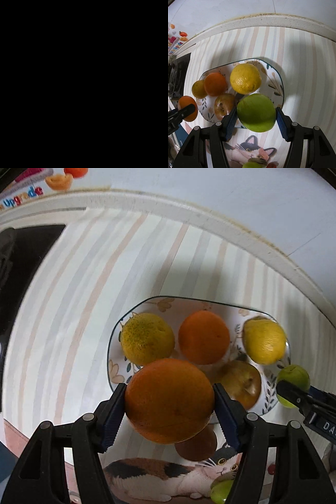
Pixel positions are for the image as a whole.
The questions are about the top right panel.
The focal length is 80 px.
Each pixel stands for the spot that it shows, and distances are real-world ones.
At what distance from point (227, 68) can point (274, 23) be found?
0.628 feet

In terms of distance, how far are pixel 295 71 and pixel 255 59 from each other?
0.315 ft

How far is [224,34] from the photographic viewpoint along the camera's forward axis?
25.6cm

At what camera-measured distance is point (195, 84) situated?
19.2 centimetres

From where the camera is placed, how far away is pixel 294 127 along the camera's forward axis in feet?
0.20

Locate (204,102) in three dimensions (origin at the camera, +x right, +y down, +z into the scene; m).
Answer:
(-0.163, 0.062, 0.235)

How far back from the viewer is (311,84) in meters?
0.15

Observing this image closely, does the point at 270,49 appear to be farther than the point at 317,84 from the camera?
Yes

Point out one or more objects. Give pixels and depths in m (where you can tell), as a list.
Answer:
- small red fruit (271, 165)
- wall ledge (269, 20): 0.175 m
- green fruit (256, 112): 0.089 m

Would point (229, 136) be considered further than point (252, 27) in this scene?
No

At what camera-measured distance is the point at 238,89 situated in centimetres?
14.4

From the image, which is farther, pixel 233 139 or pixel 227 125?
pixel 233 139

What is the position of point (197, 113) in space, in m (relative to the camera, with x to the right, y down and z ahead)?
(-0.129, 0.066, 0.147)

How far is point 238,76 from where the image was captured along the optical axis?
0.14 meters

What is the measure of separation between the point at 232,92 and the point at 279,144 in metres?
0.19

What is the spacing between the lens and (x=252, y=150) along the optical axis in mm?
175

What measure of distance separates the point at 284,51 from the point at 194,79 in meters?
0.36

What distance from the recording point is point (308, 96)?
150 mm
